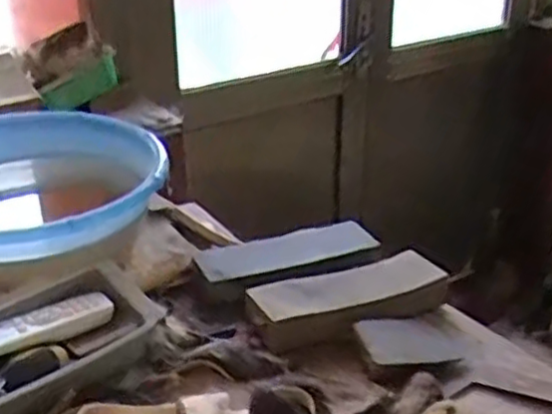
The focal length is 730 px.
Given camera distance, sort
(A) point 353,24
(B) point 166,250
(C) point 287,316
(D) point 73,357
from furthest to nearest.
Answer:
(A) point 353,24
(B) point 166,250
(C) point 287,316
(D) point 73,357

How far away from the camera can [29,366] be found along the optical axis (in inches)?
25.86

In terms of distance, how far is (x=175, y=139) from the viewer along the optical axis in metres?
1.421

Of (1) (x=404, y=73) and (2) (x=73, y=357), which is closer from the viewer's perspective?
(2) (x=73, y=357)

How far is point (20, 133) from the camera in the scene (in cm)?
97.3

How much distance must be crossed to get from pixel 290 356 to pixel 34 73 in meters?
0.770

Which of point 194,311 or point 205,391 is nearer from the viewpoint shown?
point 205,391

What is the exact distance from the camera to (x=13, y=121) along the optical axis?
38.86 inches

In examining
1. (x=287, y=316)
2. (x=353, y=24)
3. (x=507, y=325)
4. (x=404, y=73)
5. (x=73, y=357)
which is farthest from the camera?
(x=507, y=325)

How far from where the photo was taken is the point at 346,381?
28.41 inches

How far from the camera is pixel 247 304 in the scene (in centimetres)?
78.4

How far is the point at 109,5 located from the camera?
1421 mm

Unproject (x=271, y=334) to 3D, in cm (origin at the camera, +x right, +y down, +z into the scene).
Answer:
(-0.5, 13.4, 76.3)

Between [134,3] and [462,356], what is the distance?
3.215 ft

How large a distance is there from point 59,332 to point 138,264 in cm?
19.0

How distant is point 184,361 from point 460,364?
281 millimetres

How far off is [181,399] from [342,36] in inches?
46.13

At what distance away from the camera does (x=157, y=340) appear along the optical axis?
28.90 inches

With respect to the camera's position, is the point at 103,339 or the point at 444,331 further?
the point at 444,331

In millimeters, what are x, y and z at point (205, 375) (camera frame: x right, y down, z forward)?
(-70, 167, 717)

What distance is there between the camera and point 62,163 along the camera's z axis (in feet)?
3.207

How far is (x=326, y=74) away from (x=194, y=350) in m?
1.332

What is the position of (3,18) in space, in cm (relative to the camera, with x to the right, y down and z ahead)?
(-49.4, -34.1, 130.9)
